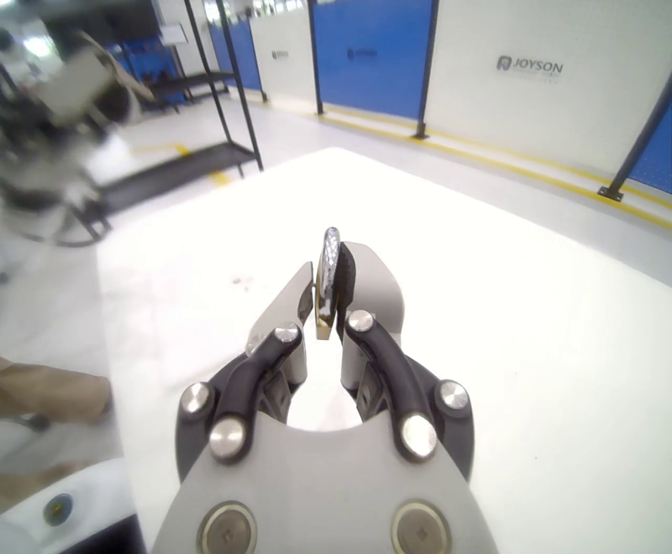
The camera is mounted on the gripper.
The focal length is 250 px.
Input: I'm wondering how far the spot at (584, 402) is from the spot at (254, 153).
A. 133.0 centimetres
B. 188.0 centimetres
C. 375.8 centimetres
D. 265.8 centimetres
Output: A
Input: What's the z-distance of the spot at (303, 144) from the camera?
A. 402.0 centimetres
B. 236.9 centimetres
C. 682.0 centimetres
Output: B
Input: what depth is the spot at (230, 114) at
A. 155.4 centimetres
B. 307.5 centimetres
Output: B
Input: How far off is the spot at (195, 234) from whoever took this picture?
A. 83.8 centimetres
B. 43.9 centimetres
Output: B
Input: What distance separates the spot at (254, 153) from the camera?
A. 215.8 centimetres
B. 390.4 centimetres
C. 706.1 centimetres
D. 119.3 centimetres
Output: D
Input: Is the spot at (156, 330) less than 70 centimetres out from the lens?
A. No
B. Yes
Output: B
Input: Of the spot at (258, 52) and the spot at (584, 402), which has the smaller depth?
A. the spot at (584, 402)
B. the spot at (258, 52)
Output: A
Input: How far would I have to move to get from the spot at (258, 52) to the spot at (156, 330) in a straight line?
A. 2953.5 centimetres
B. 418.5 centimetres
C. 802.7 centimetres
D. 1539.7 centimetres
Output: B
